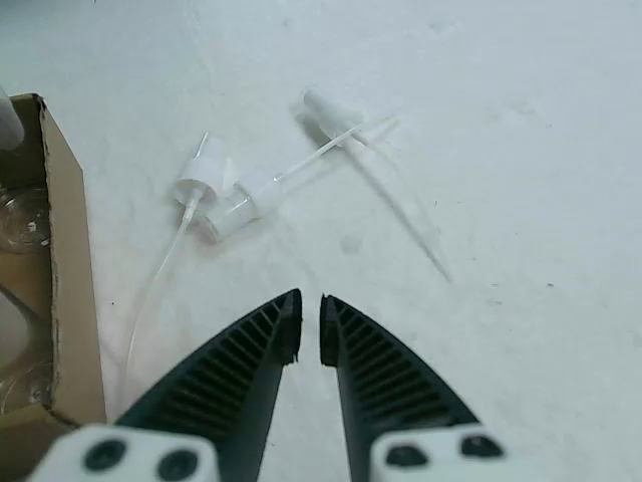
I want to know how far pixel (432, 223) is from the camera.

That's 25.5cm.

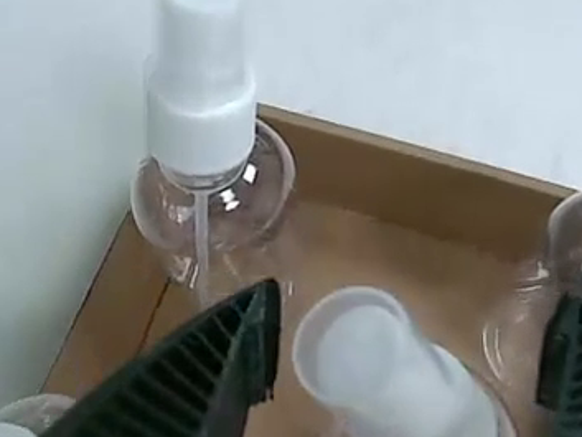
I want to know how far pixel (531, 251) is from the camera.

That's 25.9cm.

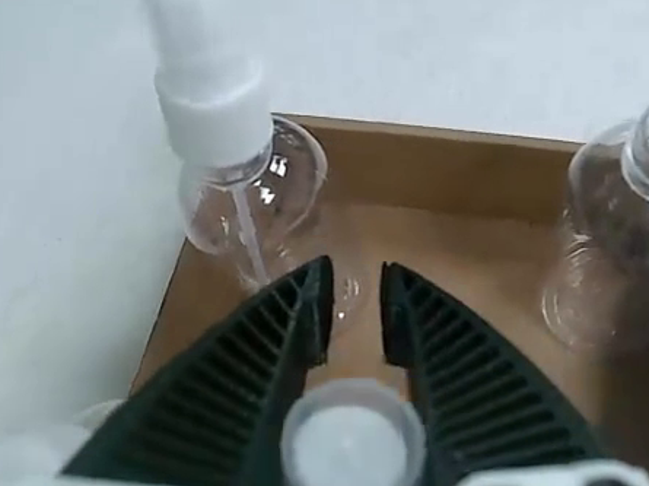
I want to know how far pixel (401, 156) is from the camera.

That's 23.6cm.

